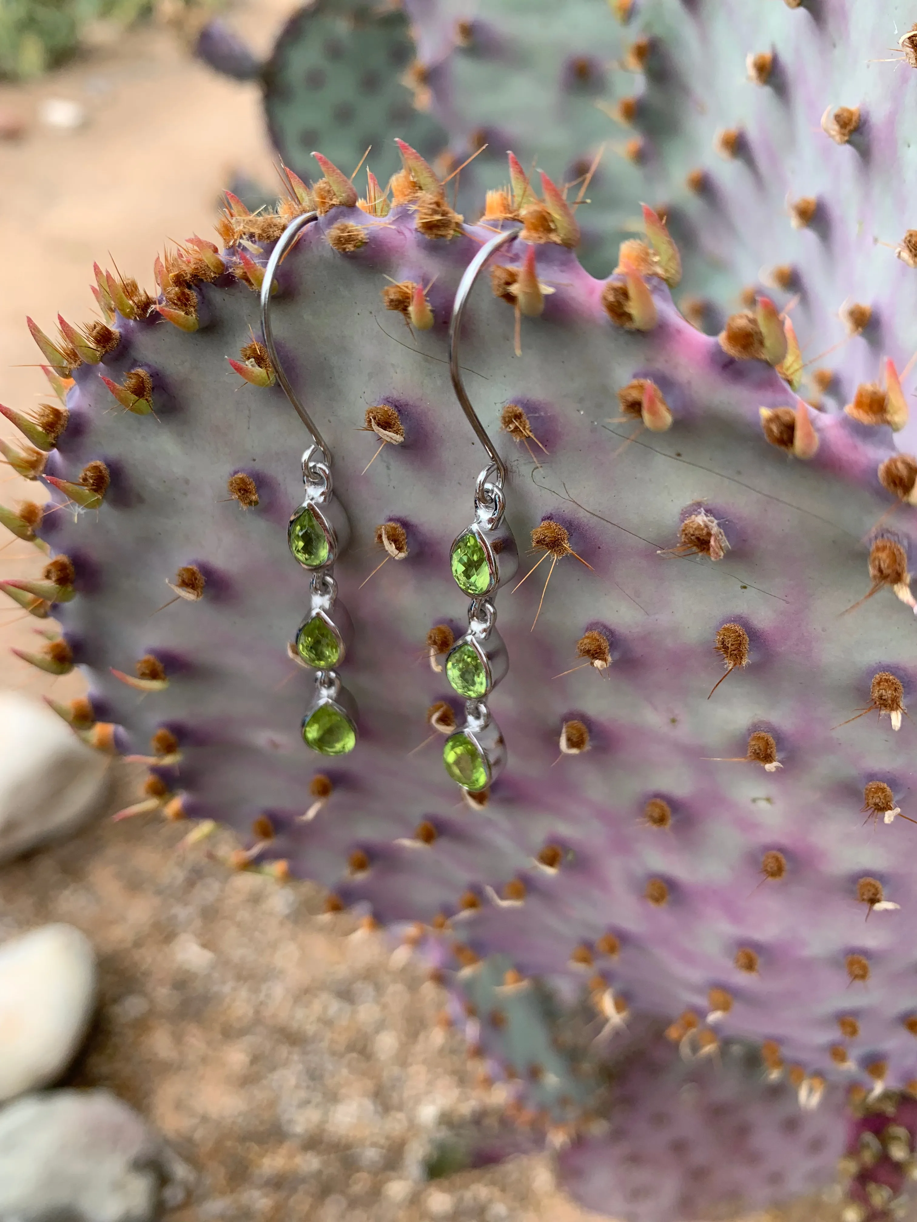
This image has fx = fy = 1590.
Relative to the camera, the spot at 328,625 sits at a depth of 150 millimeters.
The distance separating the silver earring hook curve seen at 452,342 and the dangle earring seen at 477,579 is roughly 21 millimeters.
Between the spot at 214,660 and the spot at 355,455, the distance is 33 millimeters.
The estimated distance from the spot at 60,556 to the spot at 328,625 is 29 millimeters.
